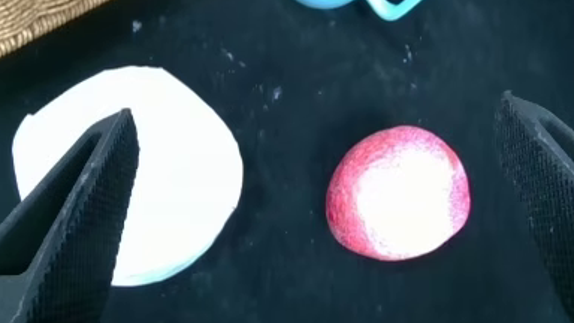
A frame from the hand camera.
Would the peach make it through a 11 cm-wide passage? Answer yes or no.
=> yes
